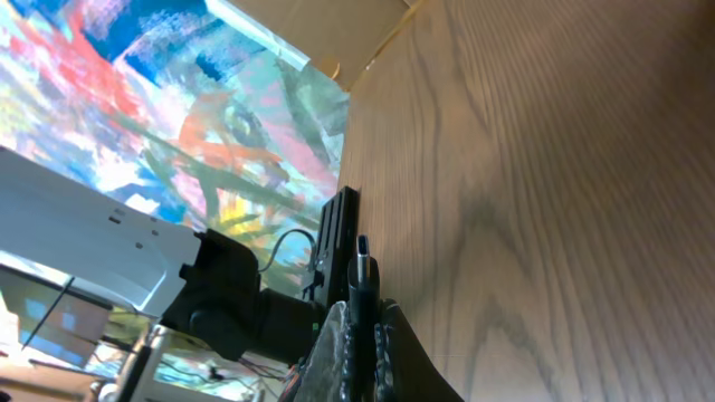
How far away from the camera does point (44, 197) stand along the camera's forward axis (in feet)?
0.81

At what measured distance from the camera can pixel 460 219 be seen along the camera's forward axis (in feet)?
1.00

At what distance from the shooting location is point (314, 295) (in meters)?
0.41

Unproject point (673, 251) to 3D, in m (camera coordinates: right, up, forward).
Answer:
(0.153, -0.025, 0.172)

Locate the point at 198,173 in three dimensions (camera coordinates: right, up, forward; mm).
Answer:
(-450, 74, 1044)

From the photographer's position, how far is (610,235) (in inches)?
7.84

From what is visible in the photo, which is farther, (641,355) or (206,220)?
(206,220)

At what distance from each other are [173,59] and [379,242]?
0.68 m

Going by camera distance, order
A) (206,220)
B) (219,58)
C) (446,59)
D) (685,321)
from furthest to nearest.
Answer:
(206,220)
(219,58)
(446,59)
(685,321)

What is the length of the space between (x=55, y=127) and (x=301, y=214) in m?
0.70

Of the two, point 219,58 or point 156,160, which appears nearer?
point 219,58

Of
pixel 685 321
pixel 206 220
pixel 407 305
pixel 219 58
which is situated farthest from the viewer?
pixel 206 220

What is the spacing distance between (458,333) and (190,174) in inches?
38.63

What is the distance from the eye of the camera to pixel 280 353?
342 mm

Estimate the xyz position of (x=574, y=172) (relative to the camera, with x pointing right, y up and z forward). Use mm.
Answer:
(144, 17, 236)

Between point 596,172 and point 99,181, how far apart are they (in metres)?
1.28

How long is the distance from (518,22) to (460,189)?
0.19 metres

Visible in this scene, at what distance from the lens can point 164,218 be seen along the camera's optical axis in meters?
1.21

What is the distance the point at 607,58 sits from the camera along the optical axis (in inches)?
10.07

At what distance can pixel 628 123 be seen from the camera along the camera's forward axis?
0.22 meters

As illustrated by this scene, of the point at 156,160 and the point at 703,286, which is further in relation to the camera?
the point at 156,160

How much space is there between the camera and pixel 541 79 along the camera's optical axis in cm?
30.2

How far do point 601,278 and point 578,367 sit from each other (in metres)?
0.05
